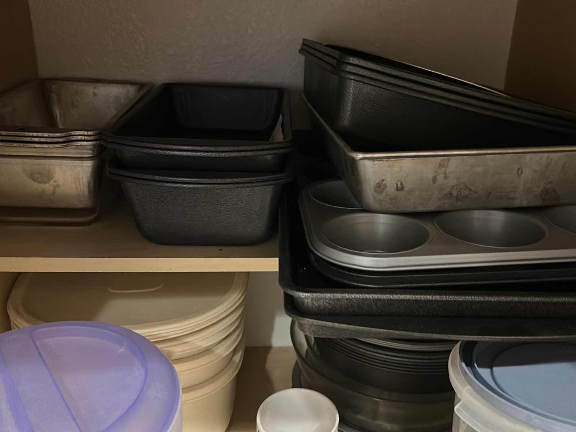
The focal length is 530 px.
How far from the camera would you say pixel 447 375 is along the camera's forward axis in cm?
76

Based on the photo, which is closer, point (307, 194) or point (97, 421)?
point (97, 421)

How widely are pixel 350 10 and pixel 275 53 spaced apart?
16 cm

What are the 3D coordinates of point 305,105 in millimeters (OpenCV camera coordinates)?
(33, -210, 1007)

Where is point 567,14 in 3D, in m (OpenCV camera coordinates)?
(0.47, -0.34, 0.87)

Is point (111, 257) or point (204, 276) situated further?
point (204, 276)

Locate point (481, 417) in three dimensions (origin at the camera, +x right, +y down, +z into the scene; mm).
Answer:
(203, 212, 550)

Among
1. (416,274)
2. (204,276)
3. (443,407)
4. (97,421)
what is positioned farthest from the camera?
(204,276)

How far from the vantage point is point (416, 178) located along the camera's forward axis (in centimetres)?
66

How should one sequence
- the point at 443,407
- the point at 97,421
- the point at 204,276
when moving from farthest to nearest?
the point at 204,276, the point at 443,407, the point at 97,421

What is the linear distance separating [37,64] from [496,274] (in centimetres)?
87

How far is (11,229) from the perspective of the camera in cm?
78

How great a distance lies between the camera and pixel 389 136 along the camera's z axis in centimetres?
70

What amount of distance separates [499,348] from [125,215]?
22.6 inches

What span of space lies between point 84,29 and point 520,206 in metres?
0.79

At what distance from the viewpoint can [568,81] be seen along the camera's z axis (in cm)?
87

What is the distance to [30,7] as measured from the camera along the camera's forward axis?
37.6 inches

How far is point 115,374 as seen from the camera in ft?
1.67

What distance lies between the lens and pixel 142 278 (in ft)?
2.91

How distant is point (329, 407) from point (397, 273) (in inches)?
11.2

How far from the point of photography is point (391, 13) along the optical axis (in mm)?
980

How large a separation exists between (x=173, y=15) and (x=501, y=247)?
692 mm
